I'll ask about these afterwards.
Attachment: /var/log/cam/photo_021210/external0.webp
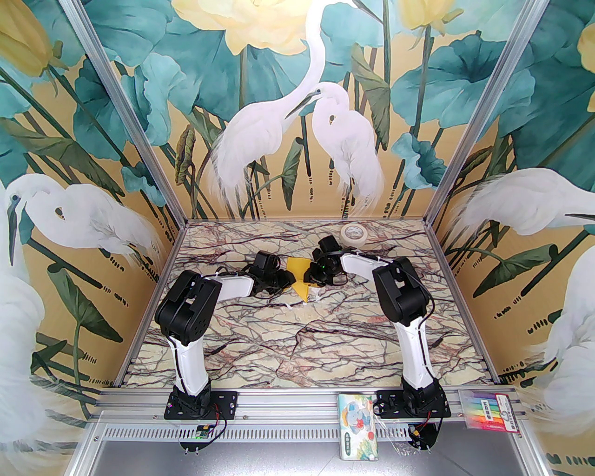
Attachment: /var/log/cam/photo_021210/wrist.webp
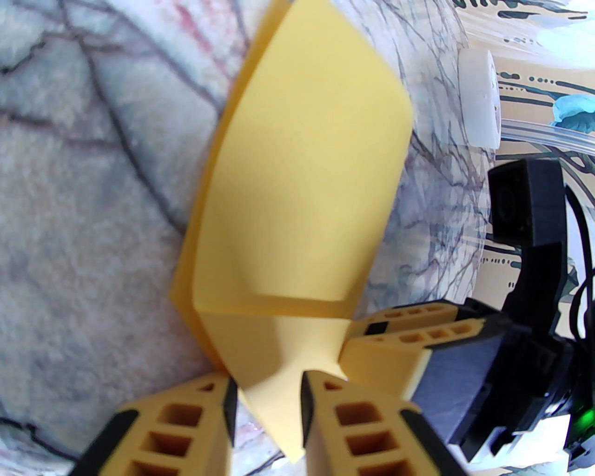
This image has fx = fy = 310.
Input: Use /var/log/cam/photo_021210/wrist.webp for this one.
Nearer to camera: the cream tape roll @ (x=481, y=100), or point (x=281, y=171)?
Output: Point (x=281, y=171)
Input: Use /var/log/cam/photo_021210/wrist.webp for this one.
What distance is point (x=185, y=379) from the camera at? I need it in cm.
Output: 8.3 centimetres
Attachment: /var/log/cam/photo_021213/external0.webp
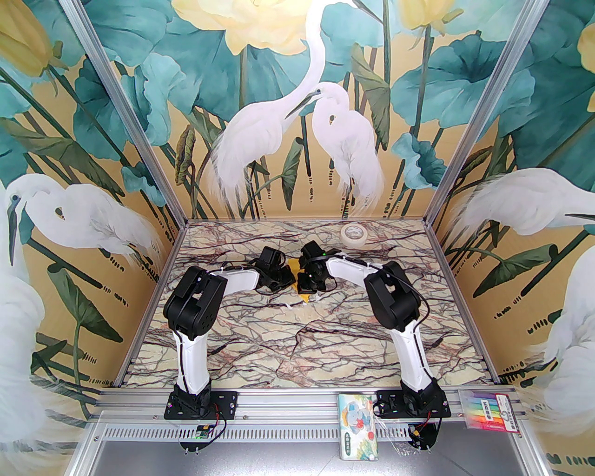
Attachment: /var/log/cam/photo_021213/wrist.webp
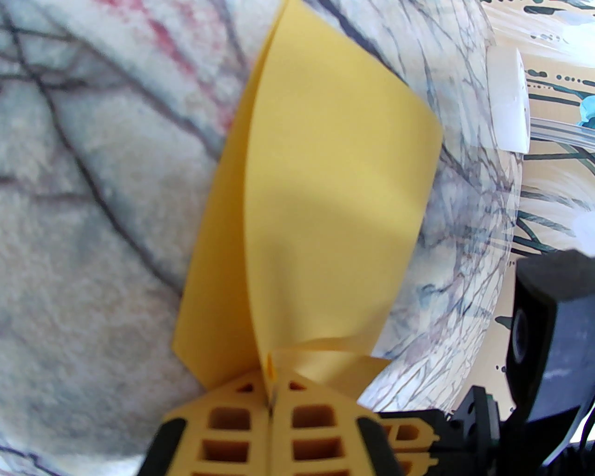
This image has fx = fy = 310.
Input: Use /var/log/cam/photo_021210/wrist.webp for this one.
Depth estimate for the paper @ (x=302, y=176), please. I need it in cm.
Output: 9.8 centimetres
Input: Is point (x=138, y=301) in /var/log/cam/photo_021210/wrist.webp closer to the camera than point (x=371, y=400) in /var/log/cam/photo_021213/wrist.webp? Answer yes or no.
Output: Yes
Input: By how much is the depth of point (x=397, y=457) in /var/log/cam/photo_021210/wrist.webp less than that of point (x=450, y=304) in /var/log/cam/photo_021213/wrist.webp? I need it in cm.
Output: 16.7 centimetres
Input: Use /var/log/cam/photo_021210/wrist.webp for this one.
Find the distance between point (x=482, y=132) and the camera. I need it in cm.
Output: 24.9 centimetres
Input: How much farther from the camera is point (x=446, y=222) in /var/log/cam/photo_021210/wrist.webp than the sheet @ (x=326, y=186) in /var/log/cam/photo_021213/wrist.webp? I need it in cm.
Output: 15.4 centimetres
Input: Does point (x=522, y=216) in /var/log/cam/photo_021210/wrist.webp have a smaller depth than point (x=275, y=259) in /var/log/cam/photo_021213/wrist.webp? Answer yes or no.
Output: No
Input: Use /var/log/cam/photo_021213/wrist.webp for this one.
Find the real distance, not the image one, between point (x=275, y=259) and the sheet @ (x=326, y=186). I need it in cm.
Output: 2.6 centimetres
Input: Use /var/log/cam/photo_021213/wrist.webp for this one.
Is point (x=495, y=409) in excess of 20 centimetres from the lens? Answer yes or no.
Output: No
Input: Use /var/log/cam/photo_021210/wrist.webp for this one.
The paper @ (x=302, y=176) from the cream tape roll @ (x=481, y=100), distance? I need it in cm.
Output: 25.9 centimetres
